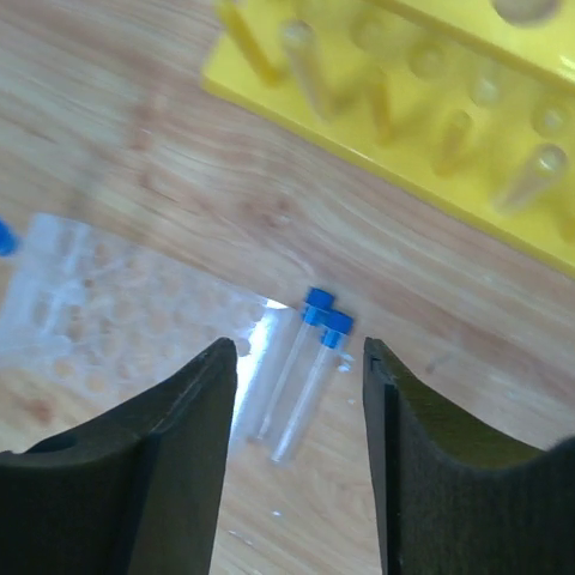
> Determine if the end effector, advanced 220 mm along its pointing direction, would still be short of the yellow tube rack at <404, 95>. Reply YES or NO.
NO.
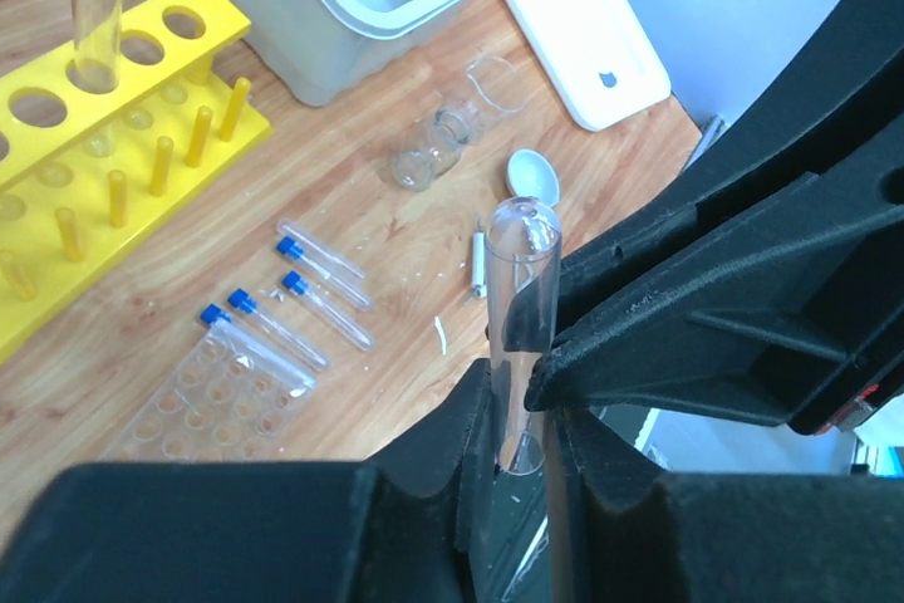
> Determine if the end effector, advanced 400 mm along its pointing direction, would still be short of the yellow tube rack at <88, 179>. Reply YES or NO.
NO.
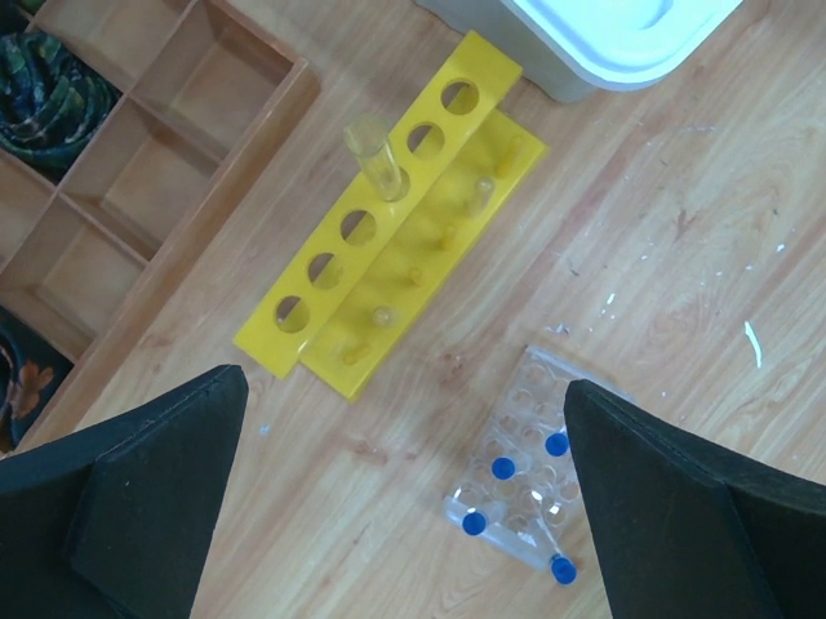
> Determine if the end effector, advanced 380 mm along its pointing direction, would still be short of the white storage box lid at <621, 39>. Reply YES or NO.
NO.
